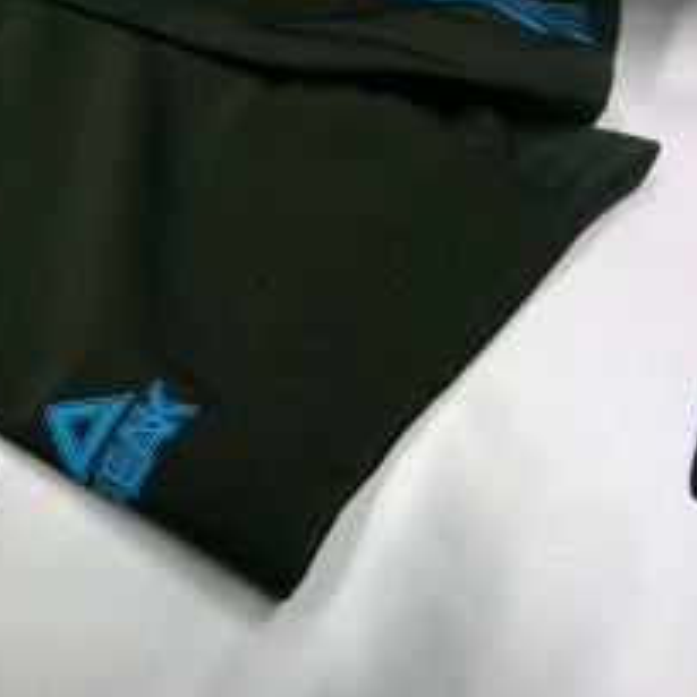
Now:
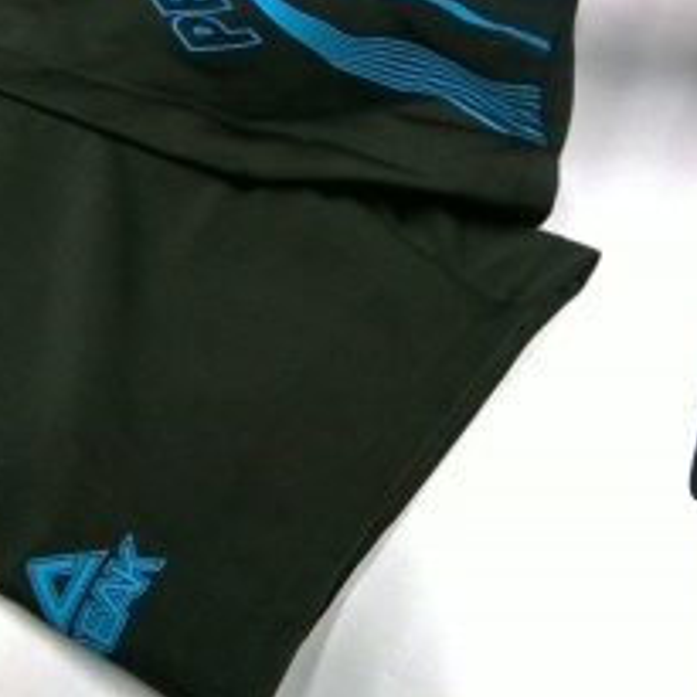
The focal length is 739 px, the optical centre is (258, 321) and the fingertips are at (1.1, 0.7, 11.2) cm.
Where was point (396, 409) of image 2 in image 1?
[445, 283]
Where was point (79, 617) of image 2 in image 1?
[101, 461]
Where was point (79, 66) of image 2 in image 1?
out of view
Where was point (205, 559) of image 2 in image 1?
[240, 409]
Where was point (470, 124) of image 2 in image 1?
[517, 25]
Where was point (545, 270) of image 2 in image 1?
[601, 161]
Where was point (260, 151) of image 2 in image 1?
[297, 44]
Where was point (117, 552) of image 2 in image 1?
[144, 396]
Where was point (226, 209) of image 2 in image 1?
[261, 98]
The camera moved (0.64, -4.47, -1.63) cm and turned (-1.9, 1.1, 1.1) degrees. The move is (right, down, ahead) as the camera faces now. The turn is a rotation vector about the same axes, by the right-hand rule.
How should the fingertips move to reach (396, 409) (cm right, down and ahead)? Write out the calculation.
Same point in image 1: (445, 283)
Lens distortion: small
Corrected for the turn = (445, 283) rotated by (1.9, -1.1, -1.1) degrees = (429, 255)
Disparity in y = 255 - 409 = -154 px
Pixels from centre = 255 - 321 = -66 px
Depth = (focal length × move down - pixels from centre × move ahead) / disparity = (739 × (-4.47) - (-66) × (-1.63)) / (-154) = (-3303.33 - 107.58) / (-154) = -3410.91 / (-154) = 22.1 cm
Right of the camera = (x - centre x) × depth / focal length = (396 - 258) × 22.1 / 739 = 4.1 cm
Down from the camera = (y - centre y) × depth / focal length = (409 - 321) × 22.1 / 739 = 2.6 cm
From the fingertips = (right, down, depth) - fingertips = (4.1, 2.6, 22.1) - (1.1, 0.7, 11.2) = (3.0, 1.9, 10.9) cm
Between the fingers? no
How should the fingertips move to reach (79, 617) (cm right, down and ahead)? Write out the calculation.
Same point in image 1: (101, 461)
Lens distortion: small
Corrected for the turn = (101, 461) rotated by (1.9, -1.1, -1.1) degrees = (90, 439)
Disparity in y = 439 - 617 = -178 px
Pixels from centre = 439 - 321 = 118 px
Depth = (focal length × move down - pixels from centre × move ahead) / disparity = (739 × (-4.47) - 118 × (-1.63)) / (-178) = (-3303.33 - (-192.34)) / (-178) = -3110.99 / (-178) = 17.5 cm
Right of the camera = (x - centre x) × depth / focal length = (79 - 258) × 17.5 / 739 = -4.2 cm
Down from the camera = (y - centre y) × depth / focal length = (617 - 321) × 17.5 / 739 = 7.0 cm
From the fingertips = (right, down, depth) - fingertips = (-4.2, 7.0, 17.5) - (1.1, 0.7, 11.2) = (-5.3, 6.3, 6.3) cm
Between the fingers? no
